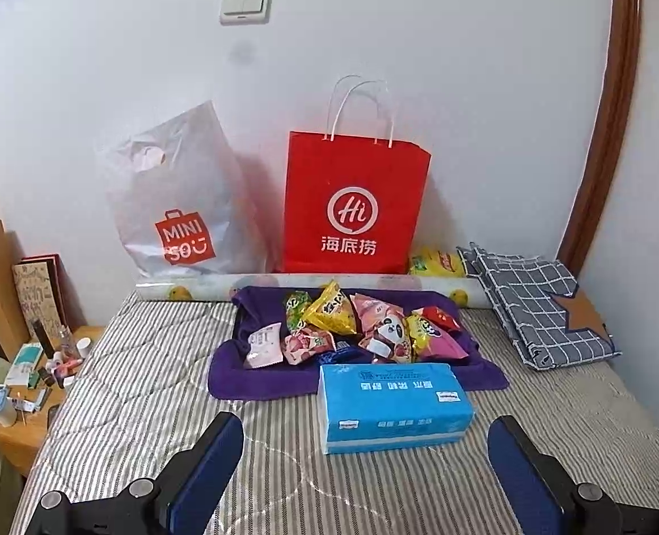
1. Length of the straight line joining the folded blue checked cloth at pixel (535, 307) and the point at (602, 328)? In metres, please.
0.166
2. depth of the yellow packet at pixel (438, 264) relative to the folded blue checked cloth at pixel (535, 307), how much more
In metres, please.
0.118
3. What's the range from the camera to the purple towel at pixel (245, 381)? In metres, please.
0.377
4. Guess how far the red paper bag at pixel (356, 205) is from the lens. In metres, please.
0.583
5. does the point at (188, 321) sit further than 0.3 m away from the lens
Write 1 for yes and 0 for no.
1
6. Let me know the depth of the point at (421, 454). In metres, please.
0.327
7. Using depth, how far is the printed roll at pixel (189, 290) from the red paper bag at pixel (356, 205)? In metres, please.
0.313
